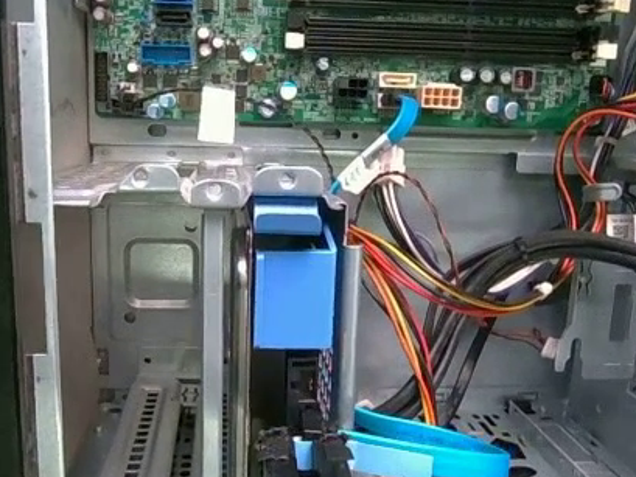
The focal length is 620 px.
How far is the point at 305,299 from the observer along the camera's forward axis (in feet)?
0.536

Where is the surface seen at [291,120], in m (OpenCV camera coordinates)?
(-0.013, -0.057, 0.295)

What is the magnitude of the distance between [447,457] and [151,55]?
210mm

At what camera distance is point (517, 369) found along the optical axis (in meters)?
0.354

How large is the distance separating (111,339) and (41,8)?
0.217m

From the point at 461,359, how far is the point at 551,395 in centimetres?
6.1

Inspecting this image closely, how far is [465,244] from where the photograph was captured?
33.4 cm

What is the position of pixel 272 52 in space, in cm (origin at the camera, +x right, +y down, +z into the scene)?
(-2.1, -8.7, 28.7)

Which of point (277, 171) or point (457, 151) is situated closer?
point (277, 171)

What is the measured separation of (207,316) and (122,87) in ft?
0.516

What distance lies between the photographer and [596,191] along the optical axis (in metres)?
0.294

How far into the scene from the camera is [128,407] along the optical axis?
288 mm

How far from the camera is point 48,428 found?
0.489ft

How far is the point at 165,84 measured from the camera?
281mm

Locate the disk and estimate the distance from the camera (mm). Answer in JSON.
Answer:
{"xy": [294, 282], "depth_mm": 162}

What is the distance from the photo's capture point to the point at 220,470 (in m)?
0.172

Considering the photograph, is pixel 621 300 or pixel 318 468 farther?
pixel 621 300
